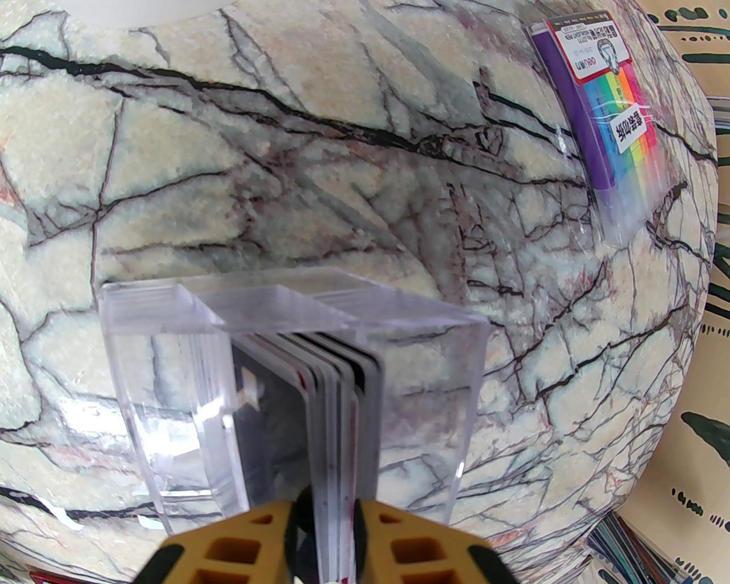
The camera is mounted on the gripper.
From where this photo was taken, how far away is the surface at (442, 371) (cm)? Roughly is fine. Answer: 17 centimeters
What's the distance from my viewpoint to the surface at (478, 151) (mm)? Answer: 150 millimeters
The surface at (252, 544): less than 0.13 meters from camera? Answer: yes
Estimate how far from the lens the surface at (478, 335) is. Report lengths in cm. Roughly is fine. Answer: 17 centimeters
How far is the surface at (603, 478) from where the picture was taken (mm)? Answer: 274 millimeters
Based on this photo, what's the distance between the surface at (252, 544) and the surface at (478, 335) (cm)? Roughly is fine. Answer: 14 centimeters
